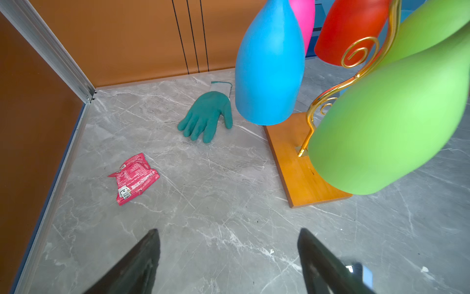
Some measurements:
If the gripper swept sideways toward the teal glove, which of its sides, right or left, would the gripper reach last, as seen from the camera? Left.
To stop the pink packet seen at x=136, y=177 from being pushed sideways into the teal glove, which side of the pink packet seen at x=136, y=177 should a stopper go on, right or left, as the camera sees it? Right.
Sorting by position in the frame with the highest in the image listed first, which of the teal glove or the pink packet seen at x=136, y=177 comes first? The teal glove.
